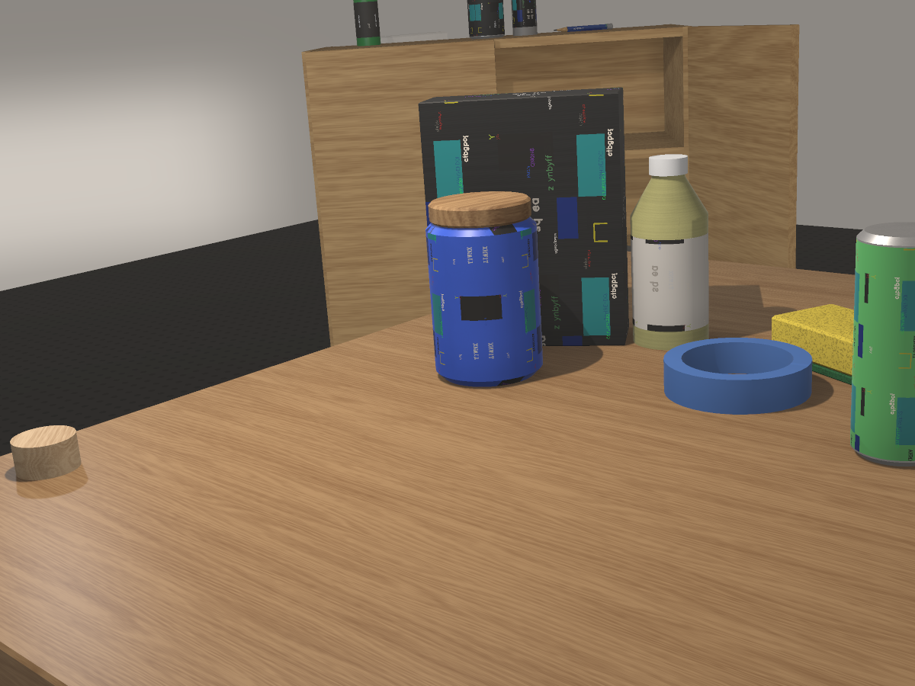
[request] Which lies at a shorter distance from the camera: the jar at column 484, row 288 or pixel column 858, row 248?
[reply] Pixel column 858, row 248.
[request] Pixel column 411, row 151 — depth?
[reply] 204.5 centimetres.
[request] Measured from the camera, is the box at column 561, row 185 farther than the cylinder at column 46, row 452?
[reply] Yes.
[request] Checking: how far is pixel column 94, row 355 from pixel column 781, row 345?
[reply] 362.4 centimetres.
[request] Can you tell how far pixel column 781, row 345 is from the camera?
[reply] 82.3 centimetres.
[request] How much farther off is pixel column 634, row 126 than pixel column 720, row 300?
[reply] 124.8 centimetres.
[request] Is the camera more than 900 centimetres away from pixel column 94, row 355?
[reply] No.
